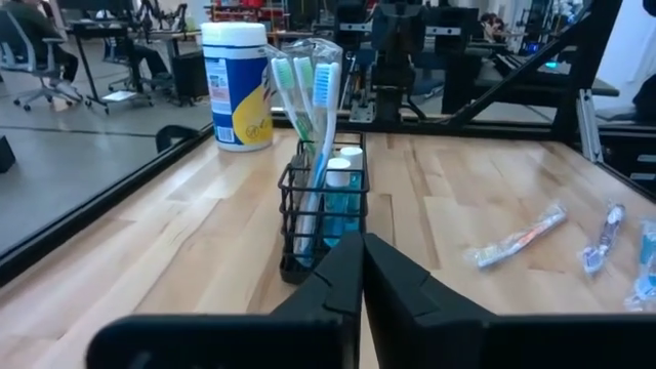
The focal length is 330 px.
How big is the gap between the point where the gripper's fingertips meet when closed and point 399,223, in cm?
32.9

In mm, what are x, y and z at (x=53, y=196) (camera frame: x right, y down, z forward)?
(-1772, 52, 2098)

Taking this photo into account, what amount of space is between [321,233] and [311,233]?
0.038 ft

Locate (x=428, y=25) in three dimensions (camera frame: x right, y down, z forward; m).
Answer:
(0.145, -0.240, 0.486)

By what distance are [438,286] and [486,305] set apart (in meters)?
0.294

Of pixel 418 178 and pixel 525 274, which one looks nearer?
pixel 525 274

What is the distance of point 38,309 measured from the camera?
30.2 cm

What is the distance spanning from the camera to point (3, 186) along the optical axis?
86.05 inches

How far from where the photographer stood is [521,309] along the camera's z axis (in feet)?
1.036

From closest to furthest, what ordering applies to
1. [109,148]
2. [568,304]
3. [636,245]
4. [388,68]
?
[568,304] → [636,245] → [388,68] → [109,148]

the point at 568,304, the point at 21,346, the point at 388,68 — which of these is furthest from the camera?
the point at 388,68

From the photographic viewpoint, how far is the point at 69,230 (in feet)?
1.273

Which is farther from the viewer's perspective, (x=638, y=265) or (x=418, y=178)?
(x=418, y=178)

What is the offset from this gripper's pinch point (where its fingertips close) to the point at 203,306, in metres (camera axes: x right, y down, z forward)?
(-0.129, 0.092, 0.198)

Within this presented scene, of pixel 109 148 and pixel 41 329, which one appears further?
pixel 109 148

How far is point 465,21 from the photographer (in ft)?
1.562

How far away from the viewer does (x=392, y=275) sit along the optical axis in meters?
0.074

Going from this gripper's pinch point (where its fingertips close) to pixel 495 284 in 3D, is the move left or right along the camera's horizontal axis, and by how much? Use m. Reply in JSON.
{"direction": "right", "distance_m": 0.160}

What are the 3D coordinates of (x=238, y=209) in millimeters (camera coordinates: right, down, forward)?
(-126, 29, 451)

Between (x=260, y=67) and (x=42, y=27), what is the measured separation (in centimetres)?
400.2

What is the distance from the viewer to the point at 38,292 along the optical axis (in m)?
0.317

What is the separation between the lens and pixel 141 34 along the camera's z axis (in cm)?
356.2

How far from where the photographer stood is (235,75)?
0.569m

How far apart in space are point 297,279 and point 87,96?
423.0 cm

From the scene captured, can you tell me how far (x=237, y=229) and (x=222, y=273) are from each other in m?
0.077

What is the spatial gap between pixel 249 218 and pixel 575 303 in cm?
37.2

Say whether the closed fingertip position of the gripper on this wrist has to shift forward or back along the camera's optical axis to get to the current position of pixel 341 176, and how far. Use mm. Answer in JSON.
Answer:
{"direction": "forward", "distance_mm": 220}
